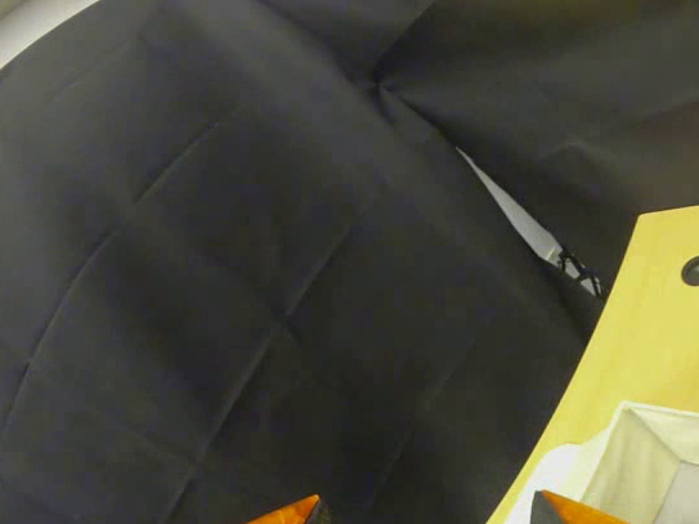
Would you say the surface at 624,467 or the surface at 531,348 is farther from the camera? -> the surface at 531,348
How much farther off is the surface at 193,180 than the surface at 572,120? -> about 5.8 in
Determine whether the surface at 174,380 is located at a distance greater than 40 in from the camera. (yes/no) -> no
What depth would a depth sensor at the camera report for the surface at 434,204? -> about 34.7 in
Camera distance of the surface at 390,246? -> about 33.7 in
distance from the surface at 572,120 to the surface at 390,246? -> about 17.8 in
